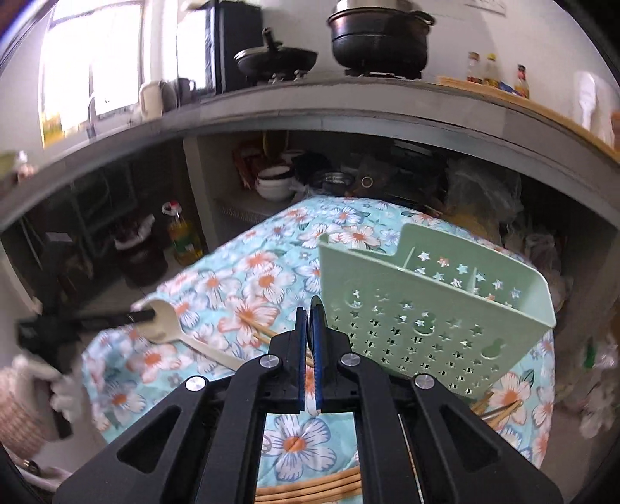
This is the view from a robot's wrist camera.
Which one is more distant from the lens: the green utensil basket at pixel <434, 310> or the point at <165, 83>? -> I think the point at <165, 83>.
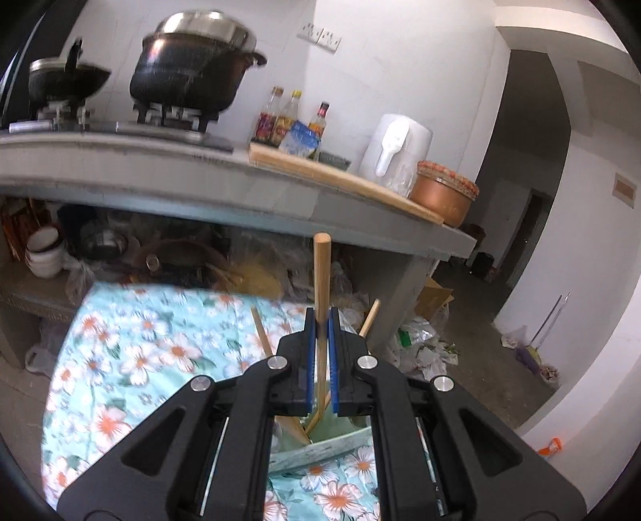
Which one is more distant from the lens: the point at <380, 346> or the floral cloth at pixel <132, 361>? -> I think the point at <380, 346>.
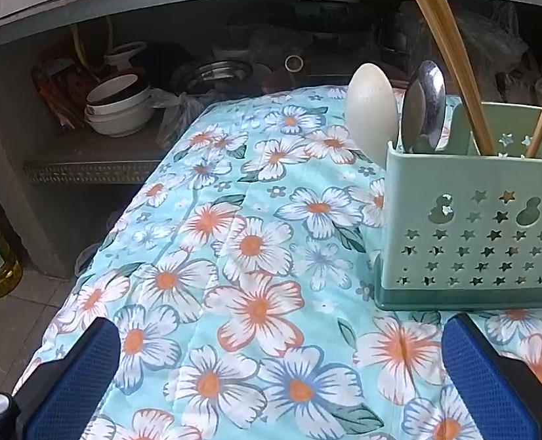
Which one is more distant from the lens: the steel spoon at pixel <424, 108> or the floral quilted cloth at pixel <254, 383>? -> I think the floral quilted cloth.
